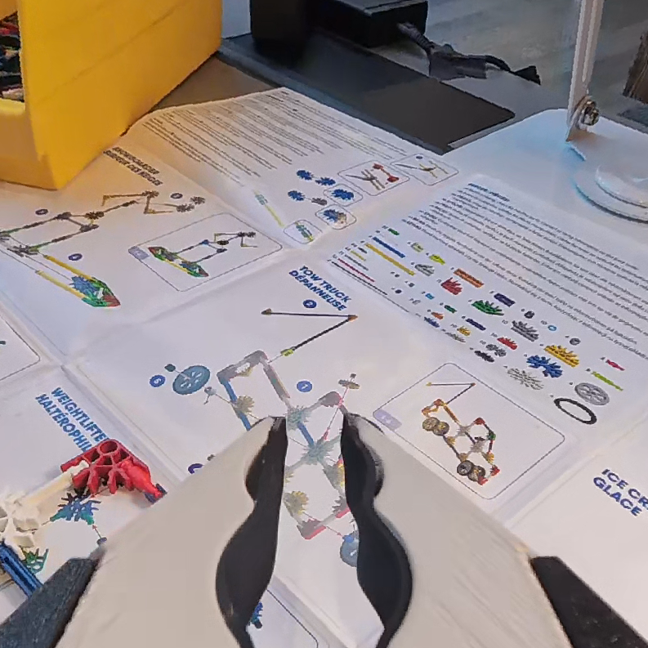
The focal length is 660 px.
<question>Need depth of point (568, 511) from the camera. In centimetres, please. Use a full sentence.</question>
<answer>The estimated depth of point (568, 511) from the camera is 24.2 centimeters.</answer>
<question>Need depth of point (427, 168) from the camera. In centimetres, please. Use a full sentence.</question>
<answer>The estimated depth of point (427, 168) from the camera is 46.4 centimeters.</answer>
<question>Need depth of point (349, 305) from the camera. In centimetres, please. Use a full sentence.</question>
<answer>The estimated depth of point (349, 305) from the camera is 34.4 centimeters.</answer>
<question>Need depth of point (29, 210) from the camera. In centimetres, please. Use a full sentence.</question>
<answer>The estimated depth of point (29, 210) from the camera is 40.5 centimeters.</answer>
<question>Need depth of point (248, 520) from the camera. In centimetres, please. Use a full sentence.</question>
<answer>The estimated depth of point (248, 520) from the camera is 9.7 centimeters.</answer>
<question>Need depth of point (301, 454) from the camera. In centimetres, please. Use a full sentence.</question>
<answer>The estimated depth of point (301, 454) from the camera is 26.2 centimeters.</answer>
